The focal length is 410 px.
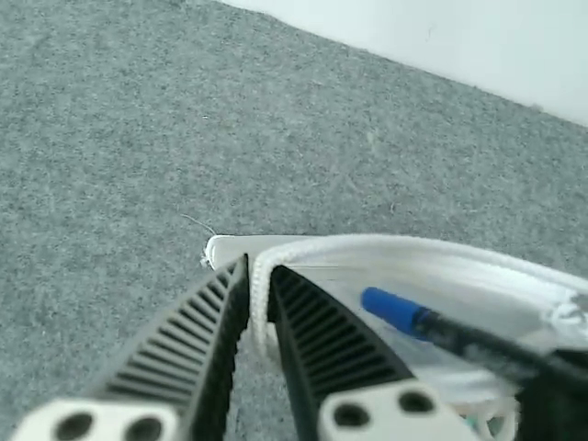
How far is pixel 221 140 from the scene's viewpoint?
381 mm

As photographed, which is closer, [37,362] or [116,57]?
[37,362]

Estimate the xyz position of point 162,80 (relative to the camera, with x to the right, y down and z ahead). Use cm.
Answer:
(-12.6, -14.0, 40.0)

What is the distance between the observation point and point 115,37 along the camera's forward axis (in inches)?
16.33

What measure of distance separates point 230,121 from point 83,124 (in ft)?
0.415

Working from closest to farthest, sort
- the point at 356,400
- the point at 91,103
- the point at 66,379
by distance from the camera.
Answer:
the point at 356,400
the point at 66,379
the point at 91,103

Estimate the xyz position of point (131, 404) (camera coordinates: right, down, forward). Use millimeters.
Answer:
(-29, 32, 75)

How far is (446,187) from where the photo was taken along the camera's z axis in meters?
0.411

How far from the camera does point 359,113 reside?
433 millimetres

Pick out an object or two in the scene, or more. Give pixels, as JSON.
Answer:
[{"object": "pen", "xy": [405, 311]}]

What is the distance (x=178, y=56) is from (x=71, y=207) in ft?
0.629

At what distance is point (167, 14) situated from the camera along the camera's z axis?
444 millimetres

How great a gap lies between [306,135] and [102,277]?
0.727 feet

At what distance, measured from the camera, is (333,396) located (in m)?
0.079

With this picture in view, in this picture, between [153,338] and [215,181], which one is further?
[215,181]

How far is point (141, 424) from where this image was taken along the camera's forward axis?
0.070 m

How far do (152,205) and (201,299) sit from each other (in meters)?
0.246

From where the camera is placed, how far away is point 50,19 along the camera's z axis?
40.9 cm
